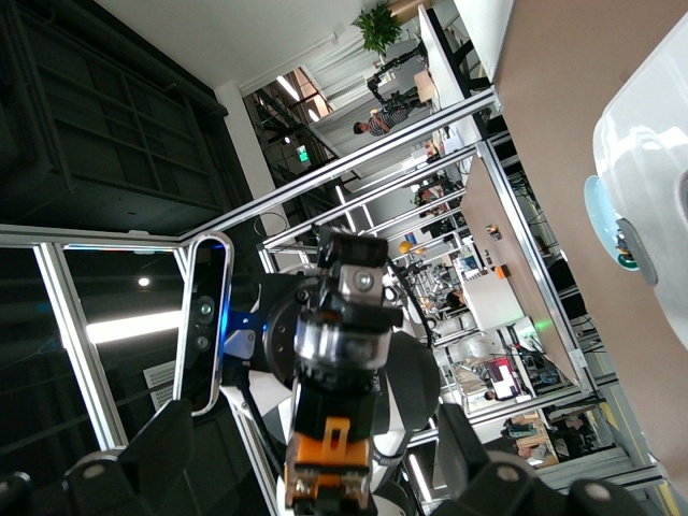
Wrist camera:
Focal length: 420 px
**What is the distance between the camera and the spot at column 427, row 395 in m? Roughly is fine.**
0.37

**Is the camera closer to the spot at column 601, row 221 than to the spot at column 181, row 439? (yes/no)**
No.

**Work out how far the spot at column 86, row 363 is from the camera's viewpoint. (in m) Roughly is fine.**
0.96

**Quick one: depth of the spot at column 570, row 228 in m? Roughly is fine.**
1.05

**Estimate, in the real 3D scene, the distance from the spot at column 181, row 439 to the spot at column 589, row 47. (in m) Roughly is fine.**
0.74

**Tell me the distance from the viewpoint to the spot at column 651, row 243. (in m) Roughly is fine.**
0.33

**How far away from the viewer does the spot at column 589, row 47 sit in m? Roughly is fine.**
0.62

